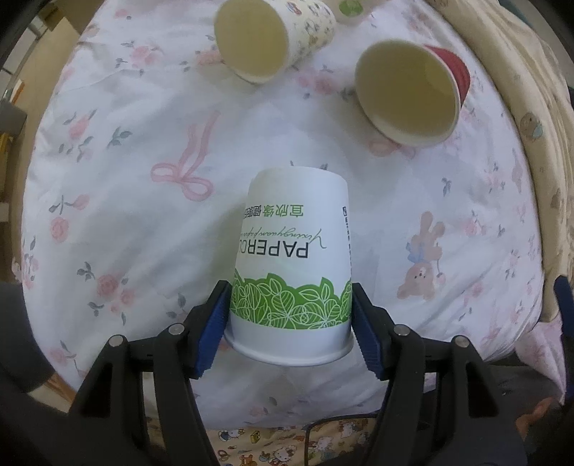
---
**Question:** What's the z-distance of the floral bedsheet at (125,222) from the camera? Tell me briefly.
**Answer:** Depth: 11.8 centimetres.

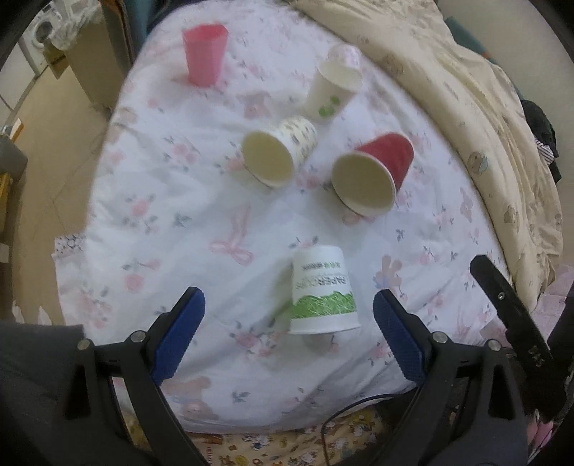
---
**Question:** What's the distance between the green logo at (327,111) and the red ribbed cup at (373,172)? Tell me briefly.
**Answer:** I get 12.4 centimetres.

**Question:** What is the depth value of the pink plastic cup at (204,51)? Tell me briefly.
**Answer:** Somewhere near 20.8 centimetres.

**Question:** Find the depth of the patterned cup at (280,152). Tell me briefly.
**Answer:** It's about 20.6 centimetres away.

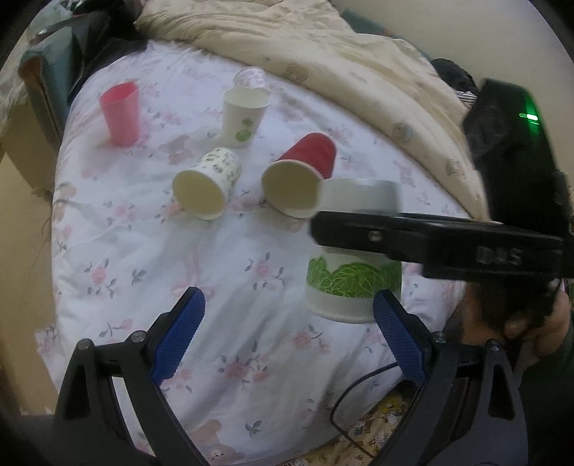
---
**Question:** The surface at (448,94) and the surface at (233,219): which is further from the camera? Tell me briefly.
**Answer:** Looks like the surface at (448,94).

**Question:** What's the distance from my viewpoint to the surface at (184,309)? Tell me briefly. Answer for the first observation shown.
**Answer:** Approximately 12.6 centimetres.

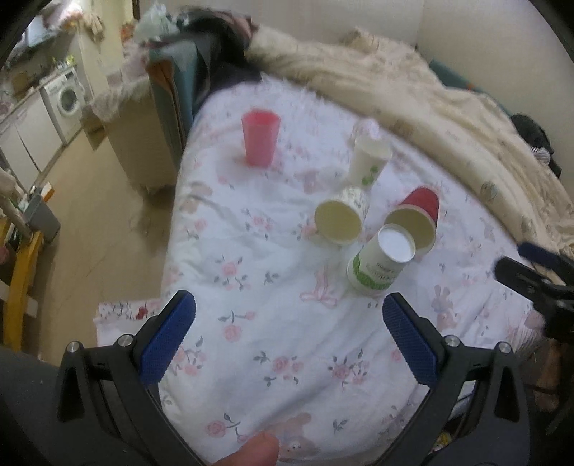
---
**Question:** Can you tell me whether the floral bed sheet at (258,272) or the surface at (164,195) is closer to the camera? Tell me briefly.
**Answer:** That would be the floral bed sheet at (258,272).

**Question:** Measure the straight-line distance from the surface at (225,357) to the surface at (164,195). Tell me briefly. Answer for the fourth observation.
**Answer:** Around 96.7 centimetres, point to point.

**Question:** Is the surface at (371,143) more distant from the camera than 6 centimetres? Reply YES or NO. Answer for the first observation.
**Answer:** YES.

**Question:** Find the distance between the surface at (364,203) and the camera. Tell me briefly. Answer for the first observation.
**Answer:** It's about 15.6 centimetres away.

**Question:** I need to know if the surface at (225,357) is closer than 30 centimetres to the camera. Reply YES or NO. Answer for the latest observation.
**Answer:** YES.

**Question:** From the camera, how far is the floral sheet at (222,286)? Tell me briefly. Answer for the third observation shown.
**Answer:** The depth is 22.6 centimetres.

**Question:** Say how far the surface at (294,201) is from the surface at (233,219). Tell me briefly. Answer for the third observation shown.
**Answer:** approx 8.1 centimetres

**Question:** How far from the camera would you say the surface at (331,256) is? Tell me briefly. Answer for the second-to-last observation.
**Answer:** It's 12.5 centimetres away.

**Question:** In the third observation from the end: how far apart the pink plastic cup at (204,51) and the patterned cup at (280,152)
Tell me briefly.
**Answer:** 19.4 centimetres or so.

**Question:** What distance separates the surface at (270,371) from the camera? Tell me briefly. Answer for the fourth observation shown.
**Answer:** The camera is 19.8 centimetres from the surface at (270,371).

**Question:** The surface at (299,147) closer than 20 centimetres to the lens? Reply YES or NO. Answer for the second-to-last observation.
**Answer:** NO.

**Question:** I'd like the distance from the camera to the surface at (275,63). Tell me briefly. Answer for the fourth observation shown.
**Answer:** Looks like 71.0 centimetres.

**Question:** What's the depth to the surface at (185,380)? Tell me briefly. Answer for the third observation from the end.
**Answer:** About 17.1 centimetres from the camera.

